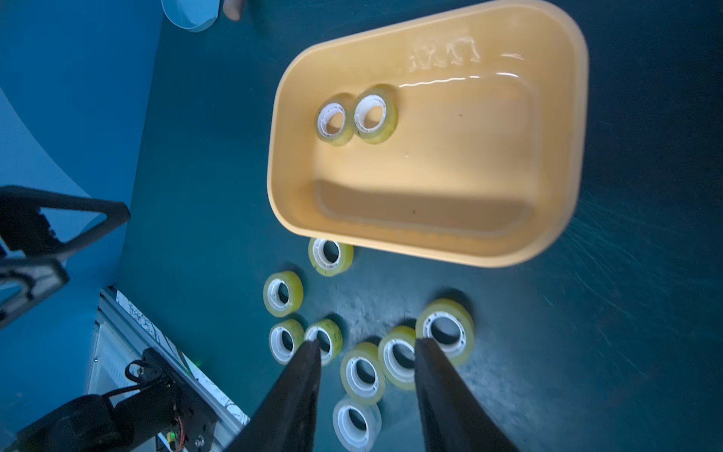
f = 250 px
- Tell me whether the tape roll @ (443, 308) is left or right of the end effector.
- Right.
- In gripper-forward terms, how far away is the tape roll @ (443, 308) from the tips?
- 102 mm.
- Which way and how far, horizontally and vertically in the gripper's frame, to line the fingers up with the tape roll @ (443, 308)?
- Right: 71 mm and down: 75 mm.
